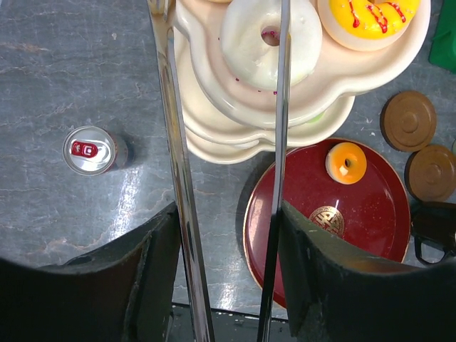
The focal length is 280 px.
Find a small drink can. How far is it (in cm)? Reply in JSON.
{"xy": [94, 151], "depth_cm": 28.6}
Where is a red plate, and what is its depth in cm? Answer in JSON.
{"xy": [368, 211], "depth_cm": 49.4}
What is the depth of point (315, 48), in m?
0.182
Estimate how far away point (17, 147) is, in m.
0.390
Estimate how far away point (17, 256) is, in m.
0.396
